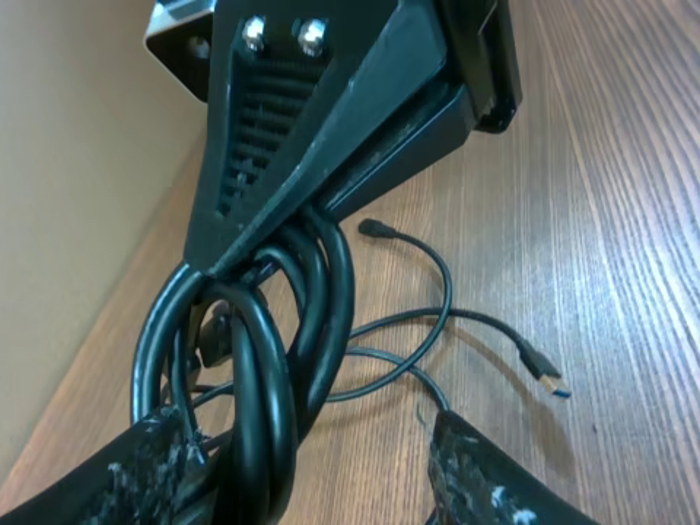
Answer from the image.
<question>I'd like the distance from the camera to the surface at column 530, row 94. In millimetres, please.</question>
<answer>The depth is 480 mm.</answer>
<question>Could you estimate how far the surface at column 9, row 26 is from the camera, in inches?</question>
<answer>It's about 18.9 in away.</answer>
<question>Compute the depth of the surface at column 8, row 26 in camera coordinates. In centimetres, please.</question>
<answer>Approximately 47.9 cm.</answer>
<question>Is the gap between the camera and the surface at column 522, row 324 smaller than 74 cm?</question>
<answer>Yes</answer>
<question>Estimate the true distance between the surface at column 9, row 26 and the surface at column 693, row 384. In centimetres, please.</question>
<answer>Straight line: 67.0 cm.</answer>
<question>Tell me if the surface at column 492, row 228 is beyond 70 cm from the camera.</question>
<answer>No</answer>
